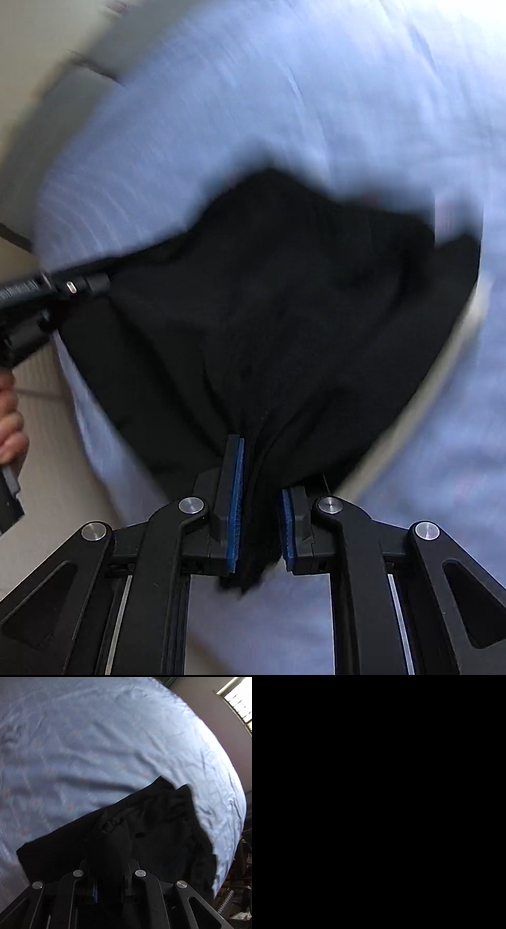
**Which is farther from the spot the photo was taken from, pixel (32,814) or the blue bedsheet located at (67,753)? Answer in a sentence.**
For pixel (32,814) versus the blue bedsheet located at (67,753), the deeper object is the blue bedsheet located at (67,753).

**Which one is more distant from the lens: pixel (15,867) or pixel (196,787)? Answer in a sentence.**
Comparing pixel (196,787) and pixel (15,867), the more distant object is pixel (196,787).

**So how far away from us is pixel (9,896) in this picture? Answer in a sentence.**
From the viewpoint of this photo, pixel (9,896) is 12.7 cm away.

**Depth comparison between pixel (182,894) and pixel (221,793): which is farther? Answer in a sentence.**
Between pixel (182,894) and pixel (221,793), the more distant from the lens is pixel (221,793).

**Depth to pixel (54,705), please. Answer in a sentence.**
Pixel (54,705) has a depth from the camera of 30.7 cm.

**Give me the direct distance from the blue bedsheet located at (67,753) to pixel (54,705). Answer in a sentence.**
As the crow flies, the blue bedsheet located at (67,753) to pixel (54,705) is 23.4 cm.

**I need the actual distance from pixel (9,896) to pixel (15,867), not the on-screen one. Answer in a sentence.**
The direct distance between pixel (9,896) and pixel (15,867) works out to 6.5 cm.

